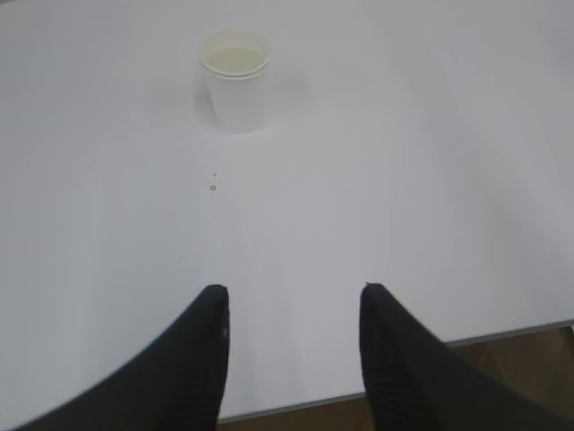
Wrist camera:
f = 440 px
- What planar move lines the claw up with the paper cup, no forward motion?
- left: 5.9cm, up: 4.6cm
- 20cm forward along the gripper axis — would that still leave it short of the paper cup? Write 1 for yes and 0 for no.
- 1
